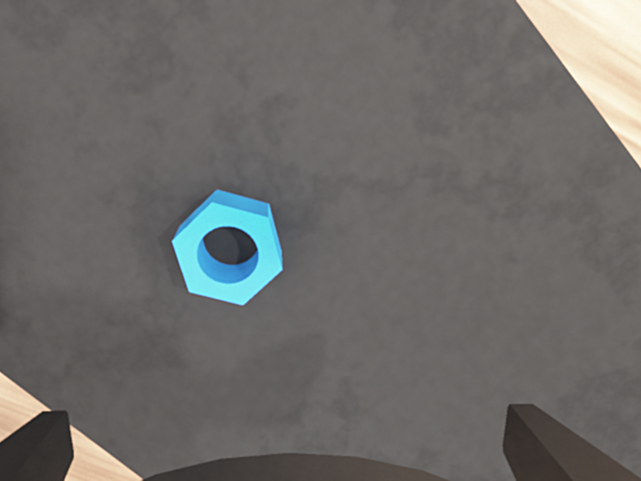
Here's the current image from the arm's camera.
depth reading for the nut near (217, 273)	19.2 centimeters.
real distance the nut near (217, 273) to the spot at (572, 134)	13.0 centimeters.
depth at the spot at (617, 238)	21.0 centimeters.
